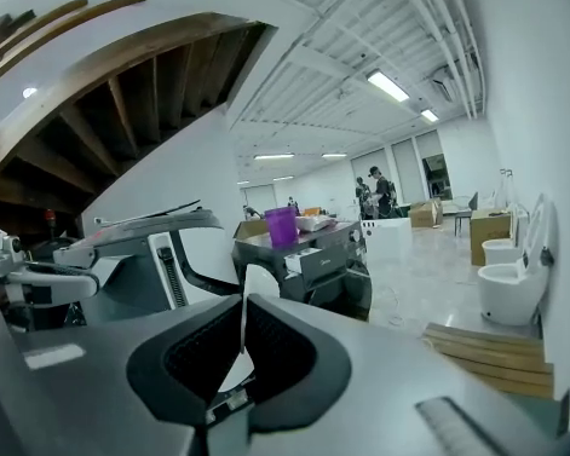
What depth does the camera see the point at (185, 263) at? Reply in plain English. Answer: Maybe 615 millimeters.
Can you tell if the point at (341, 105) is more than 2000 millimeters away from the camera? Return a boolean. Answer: True
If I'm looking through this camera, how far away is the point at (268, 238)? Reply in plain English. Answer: 1071 millimeters, roughly.
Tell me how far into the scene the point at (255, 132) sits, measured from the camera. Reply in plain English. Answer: Maybe 3299 millimeters.
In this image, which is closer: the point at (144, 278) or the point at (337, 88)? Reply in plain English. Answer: That would be the point at (144, 278).
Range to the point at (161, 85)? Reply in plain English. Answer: Looks like 906 millimeters.
